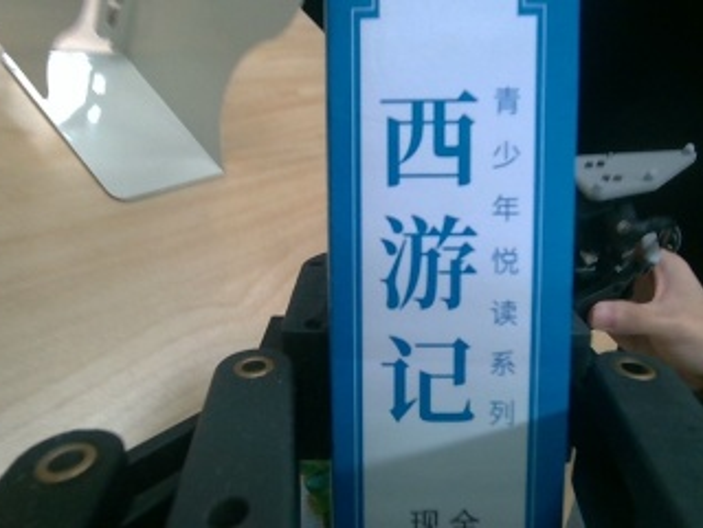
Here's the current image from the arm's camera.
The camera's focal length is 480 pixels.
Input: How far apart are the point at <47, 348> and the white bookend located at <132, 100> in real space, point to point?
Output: 20.1 cm
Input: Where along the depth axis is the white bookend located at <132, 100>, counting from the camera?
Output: 35.0 cm
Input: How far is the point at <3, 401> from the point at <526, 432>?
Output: 22.8 cm
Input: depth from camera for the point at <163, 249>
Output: 29.2 cm
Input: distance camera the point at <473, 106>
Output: 6.4 cm
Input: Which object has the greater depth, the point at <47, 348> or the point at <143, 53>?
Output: The point at <143, 53>
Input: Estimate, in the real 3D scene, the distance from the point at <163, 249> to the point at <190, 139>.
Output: 10.5 cm
